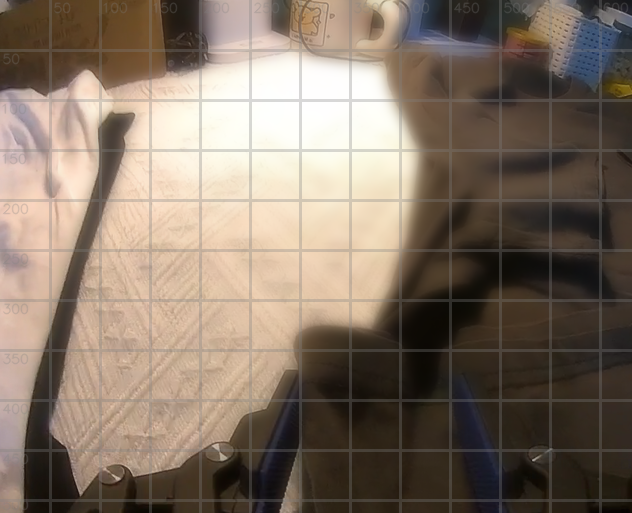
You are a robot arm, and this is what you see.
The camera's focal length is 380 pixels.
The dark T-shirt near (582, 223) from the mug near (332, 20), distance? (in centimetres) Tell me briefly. It comes to 32.5 cm.
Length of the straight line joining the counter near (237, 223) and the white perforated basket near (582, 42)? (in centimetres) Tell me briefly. Roughly 47.3 cm.
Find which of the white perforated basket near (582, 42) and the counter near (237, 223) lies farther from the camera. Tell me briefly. The white perforated basket sits farther back.
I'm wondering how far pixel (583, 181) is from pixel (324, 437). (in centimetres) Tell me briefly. Estimated: 23.7 cm.
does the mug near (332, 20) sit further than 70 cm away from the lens Nope.
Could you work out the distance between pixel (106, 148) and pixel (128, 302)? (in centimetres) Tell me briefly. About 13.9 cm.
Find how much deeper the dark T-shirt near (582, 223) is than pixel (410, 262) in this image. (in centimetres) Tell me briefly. About 3.4 cm.
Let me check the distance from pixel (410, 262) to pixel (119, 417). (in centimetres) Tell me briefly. 13.2 cm or so.
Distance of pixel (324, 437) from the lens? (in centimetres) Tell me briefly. Around 10.9 cm.
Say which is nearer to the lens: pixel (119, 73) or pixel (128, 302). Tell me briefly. Pixel (128, 302), it seems.
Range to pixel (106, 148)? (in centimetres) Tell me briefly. 23.3 cm.
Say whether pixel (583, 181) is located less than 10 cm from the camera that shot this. Nope.
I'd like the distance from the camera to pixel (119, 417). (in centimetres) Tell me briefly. Its depth is about 12.1 cm.
